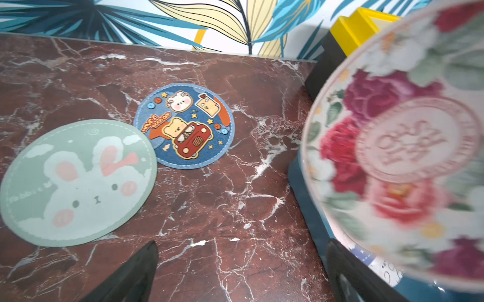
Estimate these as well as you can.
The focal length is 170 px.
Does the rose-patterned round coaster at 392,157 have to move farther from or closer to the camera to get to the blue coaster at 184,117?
Farther
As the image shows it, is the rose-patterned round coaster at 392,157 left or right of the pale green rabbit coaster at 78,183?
Right
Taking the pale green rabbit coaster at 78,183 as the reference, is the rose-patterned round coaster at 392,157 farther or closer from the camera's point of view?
Closer
